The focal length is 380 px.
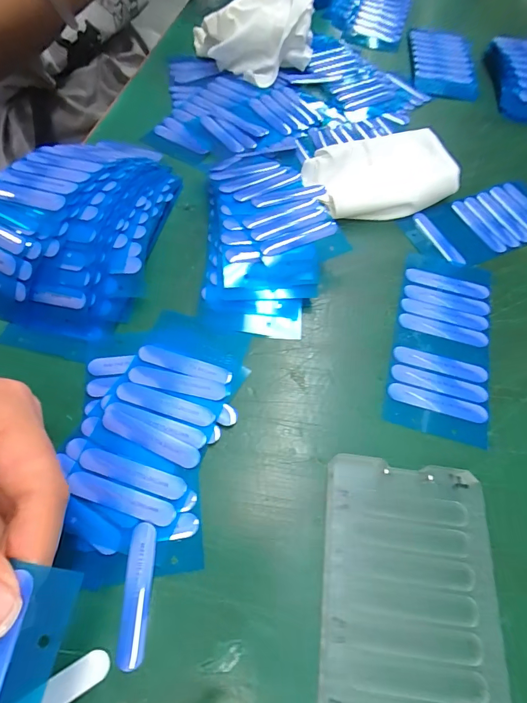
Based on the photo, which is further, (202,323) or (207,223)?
(207,223)

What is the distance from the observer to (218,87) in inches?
12.83

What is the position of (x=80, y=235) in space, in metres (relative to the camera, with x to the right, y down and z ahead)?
(-0.100, -0.063, 0.208)

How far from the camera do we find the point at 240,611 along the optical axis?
159 mm

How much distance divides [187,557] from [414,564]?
3.81 inches

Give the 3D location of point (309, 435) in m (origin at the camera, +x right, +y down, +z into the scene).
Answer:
(0.024, 0.043, 0.195)

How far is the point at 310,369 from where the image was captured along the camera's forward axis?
21.3 cm

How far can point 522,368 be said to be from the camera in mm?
217

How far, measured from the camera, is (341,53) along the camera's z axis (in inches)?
14.62

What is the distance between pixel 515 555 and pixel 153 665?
161 millimetres

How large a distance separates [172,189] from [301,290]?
118mm

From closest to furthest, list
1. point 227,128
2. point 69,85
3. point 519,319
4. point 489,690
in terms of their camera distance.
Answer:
point 489,690
point 519,319
point 227,128
point 69,85

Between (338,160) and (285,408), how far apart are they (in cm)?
19.1

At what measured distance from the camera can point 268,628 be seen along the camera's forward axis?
0.157 meters

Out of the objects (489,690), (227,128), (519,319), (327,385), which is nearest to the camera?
(489,690)

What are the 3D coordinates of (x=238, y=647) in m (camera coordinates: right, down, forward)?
(-0.010, 0.119, 0.153)

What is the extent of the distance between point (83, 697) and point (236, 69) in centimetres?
43.6

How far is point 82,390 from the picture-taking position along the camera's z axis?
19.9 cm

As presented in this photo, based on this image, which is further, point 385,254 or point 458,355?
point 385,254

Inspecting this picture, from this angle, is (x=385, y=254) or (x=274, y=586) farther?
(x=385, y=254)

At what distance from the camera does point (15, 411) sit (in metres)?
0.135

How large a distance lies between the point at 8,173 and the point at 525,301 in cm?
31.8

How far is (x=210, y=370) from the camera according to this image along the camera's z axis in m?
0.205
